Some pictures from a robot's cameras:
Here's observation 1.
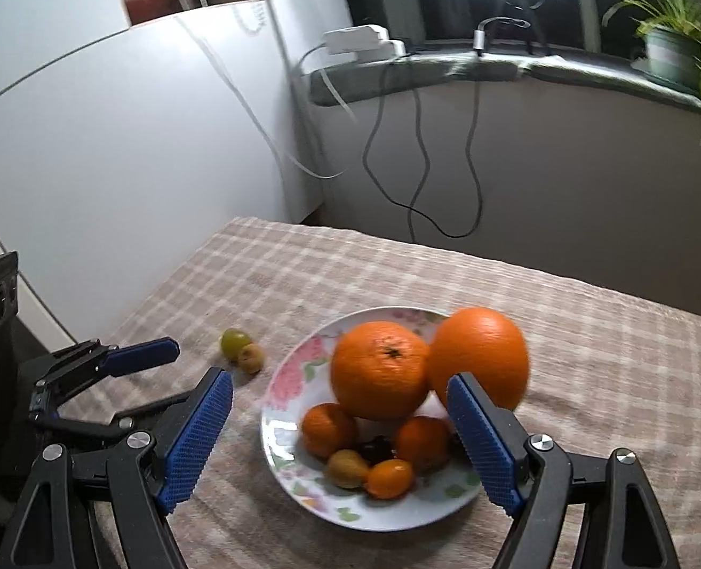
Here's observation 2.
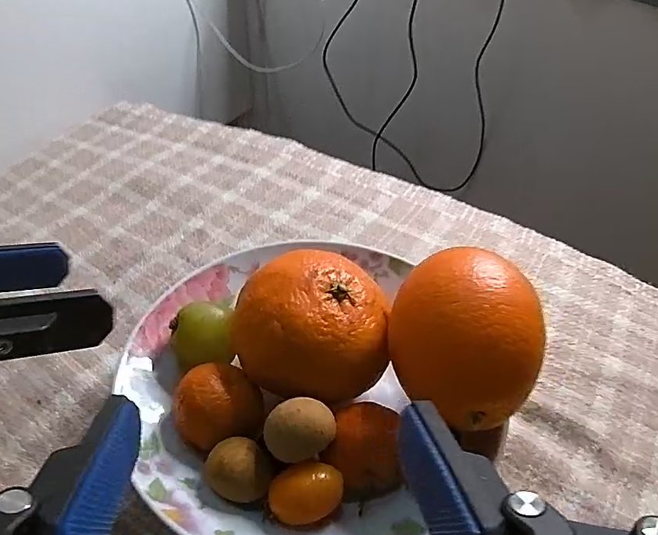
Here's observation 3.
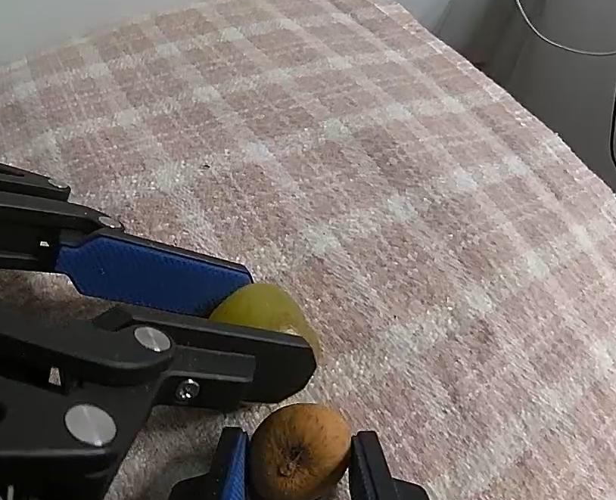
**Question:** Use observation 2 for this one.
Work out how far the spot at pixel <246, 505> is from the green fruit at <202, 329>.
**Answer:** 8.1 cm.

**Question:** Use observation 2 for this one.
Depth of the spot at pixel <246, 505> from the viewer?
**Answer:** 17.5 cm.

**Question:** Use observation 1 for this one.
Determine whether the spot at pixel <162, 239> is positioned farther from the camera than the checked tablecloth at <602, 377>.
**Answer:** Yes.

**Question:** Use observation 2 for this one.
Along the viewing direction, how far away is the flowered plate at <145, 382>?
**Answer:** 20.6 cm.

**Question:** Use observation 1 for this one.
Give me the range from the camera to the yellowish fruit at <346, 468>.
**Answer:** 17.9 cm.

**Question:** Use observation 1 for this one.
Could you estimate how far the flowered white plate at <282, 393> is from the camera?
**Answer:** 23.8 cm.

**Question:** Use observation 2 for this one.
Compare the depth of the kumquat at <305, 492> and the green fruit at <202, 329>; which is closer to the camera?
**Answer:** The kumquat.

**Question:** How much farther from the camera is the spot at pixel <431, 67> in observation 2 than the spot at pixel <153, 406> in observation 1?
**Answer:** 43.1 cm.

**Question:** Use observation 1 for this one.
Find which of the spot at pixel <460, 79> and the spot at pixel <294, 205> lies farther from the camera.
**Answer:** The spot at pixel <294, 205>.

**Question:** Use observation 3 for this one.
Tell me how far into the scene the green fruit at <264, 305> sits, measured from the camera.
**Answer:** 12.5 cm.

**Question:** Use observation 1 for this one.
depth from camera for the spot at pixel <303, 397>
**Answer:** 24.3 cm.

